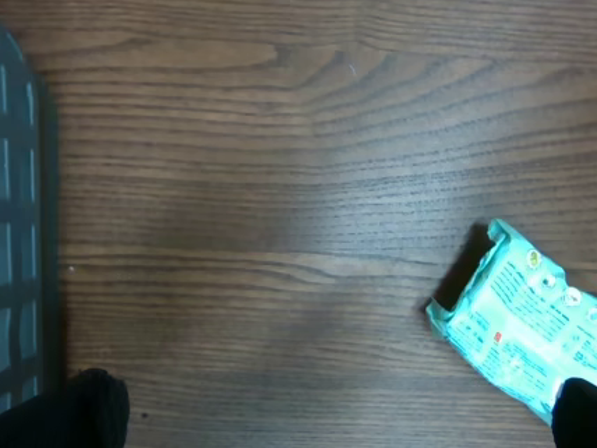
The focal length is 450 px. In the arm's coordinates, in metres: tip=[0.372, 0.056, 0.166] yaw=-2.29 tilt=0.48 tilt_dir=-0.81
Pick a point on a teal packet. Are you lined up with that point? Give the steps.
Teal packet: at (534, 332)
Going straight down, the gripper lands at: (320, 302)
Gap right in the picture ≈ 0.119 m
Gap up in the picture ≈ -0.014 m
Picture right, in the arm's axes = (cos(yaw), sin(yaw)) = (cos(-2.29), sin(-2.29)) = (-0.659, -0.752)
Picture up, in the arm's axes = (-sin(yaw), cos(yaw)) = (0.752, -0.659)
Move = gap right × picture right + gap up × picture up = 0.119 × (-0.659, -0.752) + (-0.014) × (0.752, -0.659) = (-0.089, -0.080) m
Goal = tip + move = (0.372, 0.056) + (-0.089, -0.080) = (0.283, -0.024) m
Distance to move = √((-0.089)² + (-0.080)²) = 0.120 m
Lined up (within 0.02 m)? 0.120 ≥ 0.02, so no
